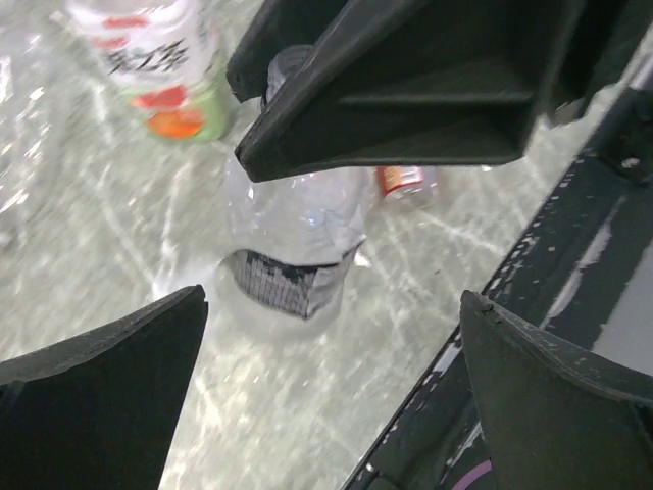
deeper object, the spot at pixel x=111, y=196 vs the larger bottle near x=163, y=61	the spot at pixel x=111, y=196
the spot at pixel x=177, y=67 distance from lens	347 mm
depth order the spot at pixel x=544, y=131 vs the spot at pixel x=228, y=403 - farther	the spot at pixel x=544, y=131
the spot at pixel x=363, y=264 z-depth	434 mm
